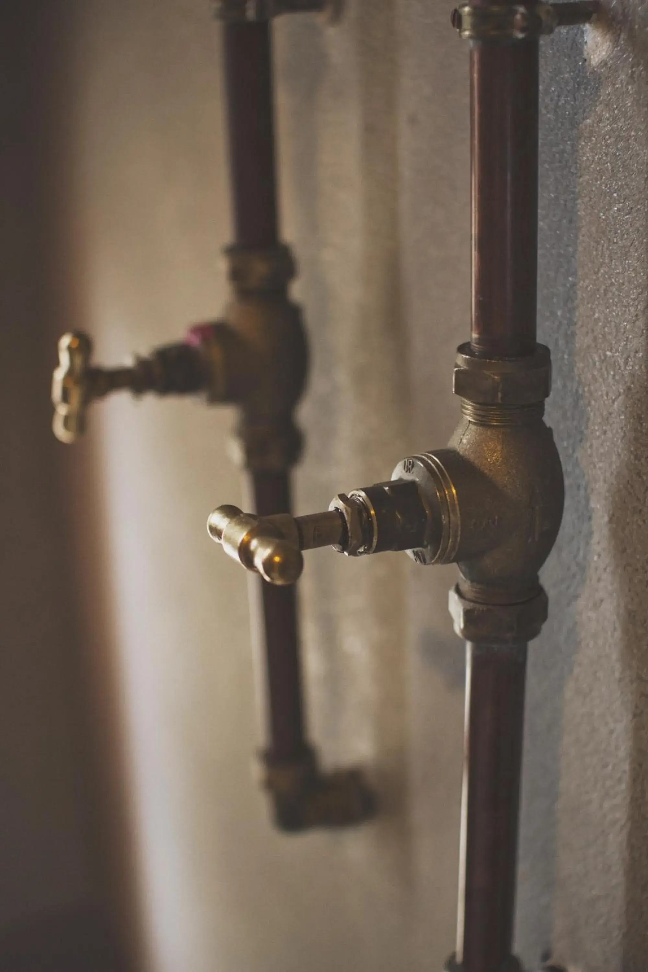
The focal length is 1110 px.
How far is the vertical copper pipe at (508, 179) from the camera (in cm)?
49.5
